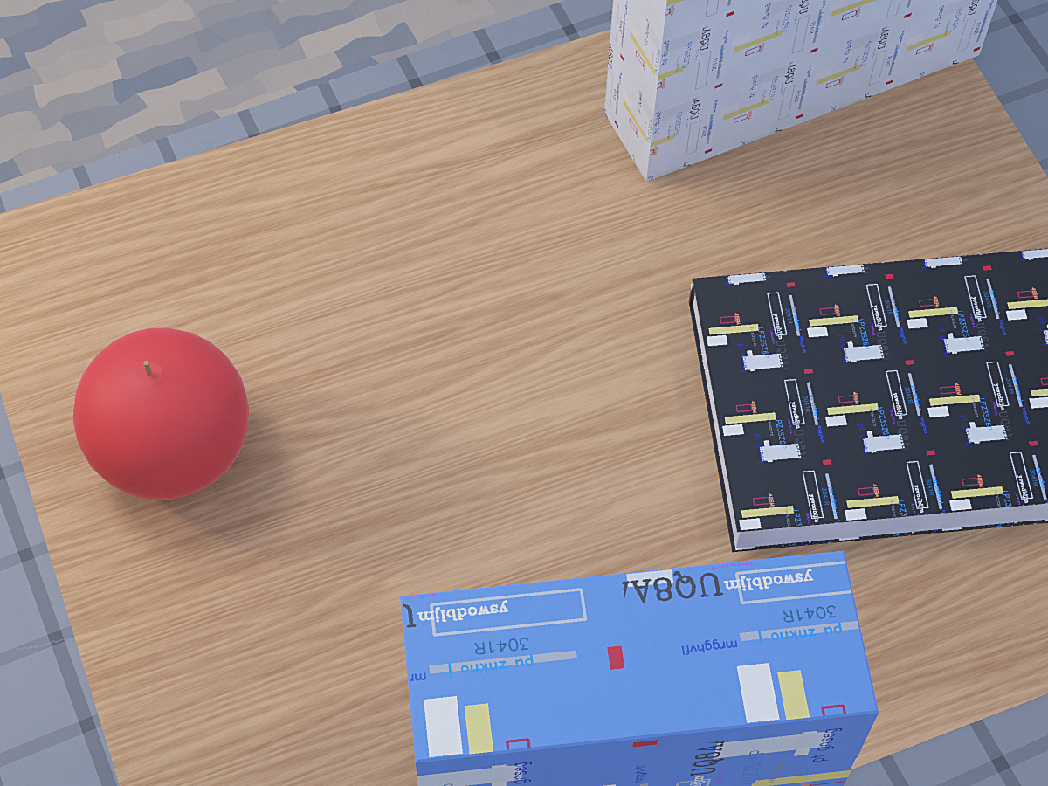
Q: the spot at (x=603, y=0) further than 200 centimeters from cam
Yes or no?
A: No
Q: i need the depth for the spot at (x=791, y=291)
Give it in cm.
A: ~100.9 centimeters
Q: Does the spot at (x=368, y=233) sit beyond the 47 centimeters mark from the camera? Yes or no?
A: Yes
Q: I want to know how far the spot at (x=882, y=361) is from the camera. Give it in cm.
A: ~98.9 centimeters
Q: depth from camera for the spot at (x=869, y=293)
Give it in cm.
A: ~100.9 centimeters
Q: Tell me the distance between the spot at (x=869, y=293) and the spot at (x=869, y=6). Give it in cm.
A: ~14.8 centimeters
